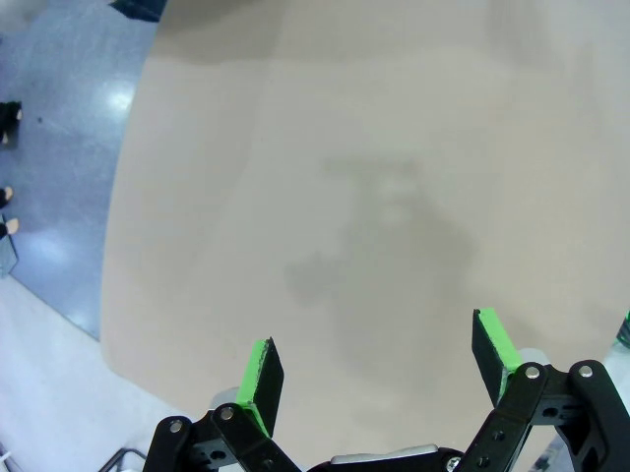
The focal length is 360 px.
Query: From the camera's viewpoint, is the spot at x=66, y=107 closer in than the spot at x=119, y=177? Reply YES or NO.
Result: NO
Query: Work out how far the spot at x=157, y=255 is from the camera's viewpoint. Use centimeters. Use a full sentence.
Result: From the viewpoint of this photo, the spot at x=157, y=255 is 37.3 cm away.
Query: Please estimate how far the spot at x=123, y=25 lies from the spot at x=108, y=162. Use centimeters. Use a full sentence.
Result: Measured in 3D, the distance from the spot at x=123, y=25 to the spot at x=108, y=162 is 65.6 cm.
Query: The spot at x=458, y=214 and the spot at x=108, y=162: which one is nearer to the camera? Use a full sentence.
Result: Of the two, the spot at x=458, y=214 and the spot at x=108, y=162, the one nearest the camera is the spot at x=458, y=214.
Query: What's the z-distance of the spot at x=442, y=316 from the camera, in centimeters? Tell me briefly.
Result: The spot at x=442, y=316 sits 32.5 cm from the camera.
Query: From where this photo was taken, how far away is the spot at x=123, y=25, in centimeters? Use a full sentence.
Result: The spot at x=123, y=25 appears at a camera distance of 125.6 cm.
Query: What's the length of the vector from the spot at x=442, y=316 to the spot at x=66, y=107, in centimeters? Use a full sentence.
Result: A string stretched from the spot at x=442, y=316 to the spot at x=66, y=107 would measure 189.9 cm.
